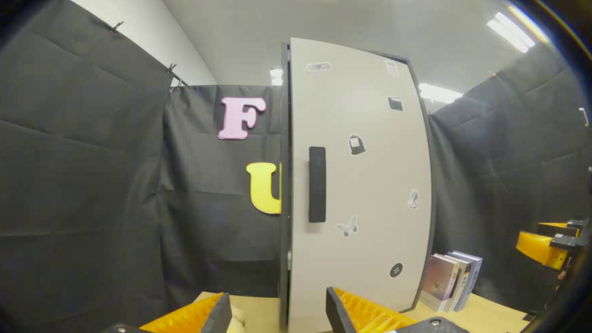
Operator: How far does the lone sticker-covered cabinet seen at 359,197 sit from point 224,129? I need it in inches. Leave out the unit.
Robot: 44.9
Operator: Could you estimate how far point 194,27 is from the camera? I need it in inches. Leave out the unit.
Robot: 80.4
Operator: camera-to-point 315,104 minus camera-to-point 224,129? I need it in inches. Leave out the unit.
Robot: -35.4
